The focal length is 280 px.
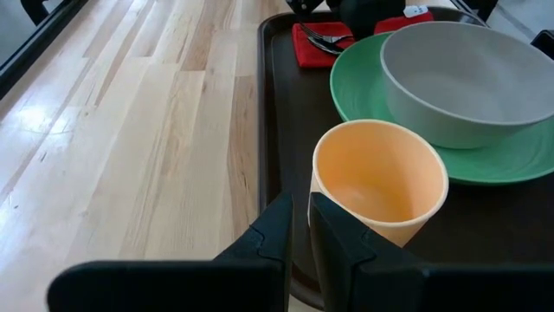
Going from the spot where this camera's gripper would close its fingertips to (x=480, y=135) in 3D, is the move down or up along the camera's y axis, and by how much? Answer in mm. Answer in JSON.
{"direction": "up", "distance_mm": 40}

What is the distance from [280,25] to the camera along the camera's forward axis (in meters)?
0.470

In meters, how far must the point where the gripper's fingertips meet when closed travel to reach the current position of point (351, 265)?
0.046

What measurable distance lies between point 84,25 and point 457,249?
26.18 inches

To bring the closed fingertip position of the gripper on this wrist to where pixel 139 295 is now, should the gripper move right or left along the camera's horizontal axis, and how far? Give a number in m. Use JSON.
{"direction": "left", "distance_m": 0.028}

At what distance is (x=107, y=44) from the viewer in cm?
46.8

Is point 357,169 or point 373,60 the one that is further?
point 373,60

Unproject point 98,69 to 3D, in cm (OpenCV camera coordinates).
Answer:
(-27.5, -13.4, 42.1)

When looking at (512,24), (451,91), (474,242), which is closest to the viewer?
(474,242)

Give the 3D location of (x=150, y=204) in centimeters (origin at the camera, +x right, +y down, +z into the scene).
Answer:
(-12.7, 4.6, 27.6)

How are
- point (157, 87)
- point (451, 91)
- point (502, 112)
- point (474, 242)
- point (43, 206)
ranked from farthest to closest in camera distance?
point (157, 87)
point (451, 91)
point (502, 112)
point (43, 206)
point (474, 242)

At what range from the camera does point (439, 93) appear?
13.80 inches

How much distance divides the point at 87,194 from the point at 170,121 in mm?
121

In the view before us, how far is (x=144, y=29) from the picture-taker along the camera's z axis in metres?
0.496

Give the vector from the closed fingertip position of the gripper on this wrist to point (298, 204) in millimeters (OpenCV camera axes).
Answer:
(8, 26, 160)

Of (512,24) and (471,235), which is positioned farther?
(512,24)

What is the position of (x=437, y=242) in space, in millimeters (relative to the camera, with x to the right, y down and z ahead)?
(139, 74, 244)

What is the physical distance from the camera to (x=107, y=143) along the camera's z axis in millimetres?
327

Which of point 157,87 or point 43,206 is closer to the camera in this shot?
point 43,206

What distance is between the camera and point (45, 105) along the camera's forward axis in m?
0.372

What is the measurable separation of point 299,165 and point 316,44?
0.222 metres

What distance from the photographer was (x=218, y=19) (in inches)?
20.21

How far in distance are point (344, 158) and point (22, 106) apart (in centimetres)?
42.9

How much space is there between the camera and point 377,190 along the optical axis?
10.04 inches

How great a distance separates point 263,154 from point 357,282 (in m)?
0.236

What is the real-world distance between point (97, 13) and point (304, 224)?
1.916 ft

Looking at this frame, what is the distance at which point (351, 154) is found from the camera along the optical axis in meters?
0.229
